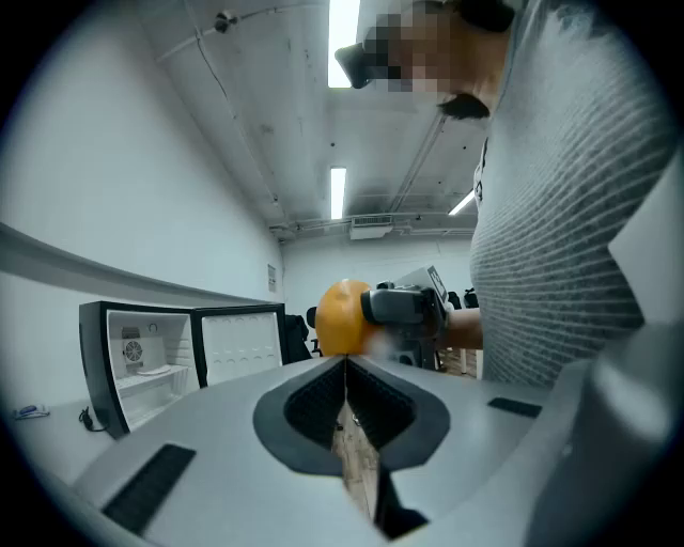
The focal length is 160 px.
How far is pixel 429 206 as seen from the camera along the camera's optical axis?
3650 millimetres

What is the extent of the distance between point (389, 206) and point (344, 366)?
4113 millimetres

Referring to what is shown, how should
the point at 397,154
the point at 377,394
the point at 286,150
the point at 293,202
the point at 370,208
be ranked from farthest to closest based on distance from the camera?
the point at 370,208 > the point at 293,202 > the point at 397,154 > the point at 286,150 > the point at 377,394

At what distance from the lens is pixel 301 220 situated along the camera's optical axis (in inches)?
136.50

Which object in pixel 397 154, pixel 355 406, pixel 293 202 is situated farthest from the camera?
pixel 293 202

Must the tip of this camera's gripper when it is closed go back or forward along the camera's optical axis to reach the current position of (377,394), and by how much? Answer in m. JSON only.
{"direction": "back", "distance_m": 0.038}

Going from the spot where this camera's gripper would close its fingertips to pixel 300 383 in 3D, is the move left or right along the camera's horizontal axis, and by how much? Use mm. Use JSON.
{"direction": "left", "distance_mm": 28}

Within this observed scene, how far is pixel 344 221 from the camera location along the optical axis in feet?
11.95

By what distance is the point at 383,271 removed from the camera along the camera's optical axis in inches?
163.15

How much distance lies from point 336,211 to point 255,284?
7.014ft

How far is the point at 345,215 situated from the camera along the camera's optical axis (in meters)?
3.71

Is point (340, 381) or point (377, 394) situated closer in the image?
point (377, 394)

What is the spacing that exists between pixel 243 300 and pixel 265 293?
0.81 meters

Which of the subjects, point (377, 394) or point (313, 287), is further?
point (313, 287)

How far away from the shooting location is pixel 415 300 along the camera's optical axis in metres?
0.16

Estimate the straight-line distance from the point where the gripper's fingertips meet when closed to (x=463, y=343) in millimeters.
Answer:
201

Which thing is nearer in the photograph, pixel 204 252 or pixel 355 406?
pixel 355 406

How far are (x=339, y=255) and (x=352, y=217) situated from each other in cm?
107.2

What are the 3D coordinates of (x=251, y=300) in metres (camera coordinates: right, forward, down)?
(-1.520, 2.468, 0.457)

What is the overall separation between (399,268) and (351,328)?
433.8cm

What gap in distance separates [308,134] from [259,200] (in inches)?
62.51

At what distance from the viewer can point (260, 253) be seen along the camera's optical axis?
3.15 meters

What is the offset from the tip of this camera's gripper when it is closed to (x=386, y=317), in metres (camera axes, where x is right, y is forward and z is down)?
(0.029, 0.023, -0.015)

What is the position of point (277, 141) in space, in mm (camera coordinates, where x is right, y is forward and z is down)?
(-906, 1777, -1835)

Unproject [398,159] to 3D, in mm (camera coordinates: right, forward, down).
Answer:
(977, 2422, -2016)

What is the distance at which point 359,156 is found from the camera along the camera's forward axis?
2306mm

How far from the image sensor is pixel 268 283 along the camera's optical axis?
331.5cm
